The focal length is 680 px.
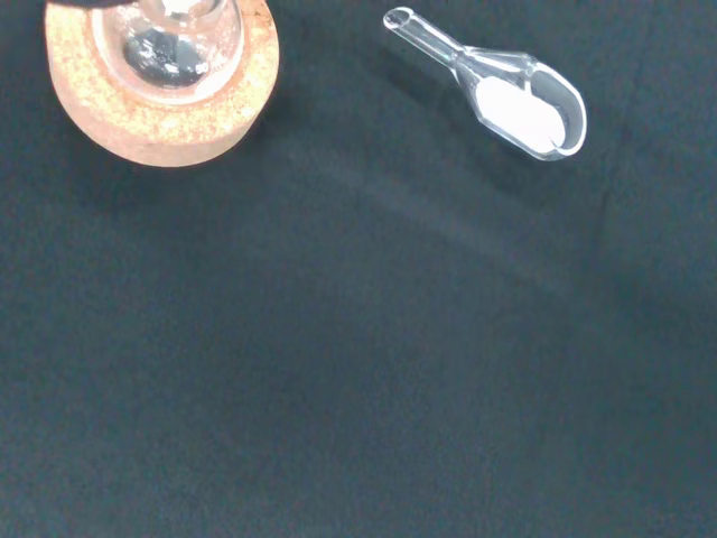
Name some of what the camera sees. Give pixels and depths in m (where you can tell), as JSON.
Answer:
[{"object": "scoop", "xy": [511, 95], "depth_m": 0.314}, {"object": "cork ring", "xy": [167, 123]}]

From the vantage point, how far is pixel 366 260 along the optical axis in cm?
28.9

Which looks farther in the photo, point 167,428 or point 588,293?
point 588,293

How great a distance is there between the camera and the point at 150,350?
0.25m

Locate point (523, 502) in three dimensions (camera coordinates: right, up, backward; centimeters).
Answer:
(7.1, -10.1, -30.0)

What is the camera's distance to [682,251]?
35.7 centimetres

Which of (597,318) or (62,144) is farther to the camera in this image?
(597,318)

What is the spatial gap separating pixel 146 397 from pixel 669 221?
270 mm

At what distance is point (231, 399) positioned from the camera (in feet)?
0.85

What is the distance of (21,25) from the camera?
0.25 metres

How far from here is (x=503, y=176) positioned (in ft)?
1.05

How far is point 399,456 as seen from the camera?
0.925ft

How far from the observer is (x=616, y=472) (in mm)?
321

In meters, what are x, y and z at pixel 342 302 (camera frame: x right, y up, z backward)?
(-0.008, -0.013, -0.282)

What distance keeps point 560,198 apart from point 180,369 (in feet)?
0.64

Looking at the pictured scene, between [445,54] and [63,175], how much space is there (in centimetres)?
16.8

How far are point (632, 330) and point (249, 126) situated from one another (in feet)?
0.68
